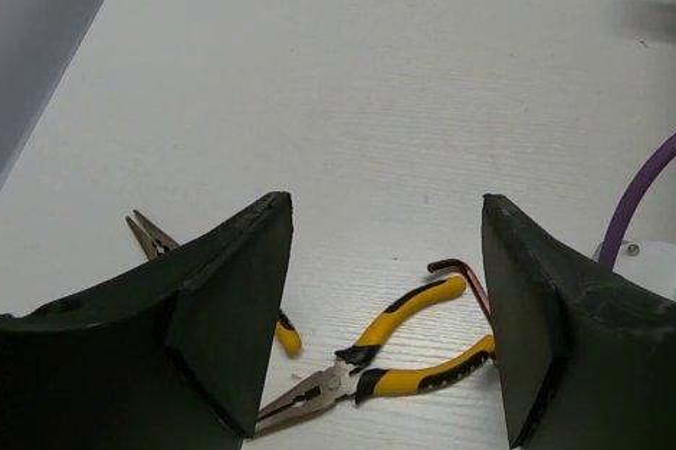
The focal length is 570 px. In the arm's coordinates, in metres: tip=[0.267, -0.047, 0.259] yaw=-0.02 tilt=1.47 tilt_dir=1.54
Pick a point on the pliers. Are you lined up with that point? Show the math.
Pliers: at (154, 240)
Going straight down, the gripper lands at: (372, 382)
Offset right in the image ≈ -0.160 m
Offset up in the image ≈ 0.094 m
Image right, in the arm's axes = (cos(yaw), sin(yaw)) = (cos(-0.02), sin(-0.02)) = (1.000, -0.020)
Image up, in the arm's axes = (-sin(yaw), cos(yaw)) = (0.020, 1.000)
Move = offset right * image right + offset up * image up = -0.160 * (1.000, -0.020) + 0.094 * (0.020, 1.000) = (-0.158, 0.097) m
Target = tip + move = (0.267, -0.047) + (-0.158, 0.097) = (0.109, 0.050) m
Distance to move = sqrt((-0.158)^2 + 0.097^2) = 0.185 m
Lined up (within 0.02 m)? 0.185 >= 0.02, so no
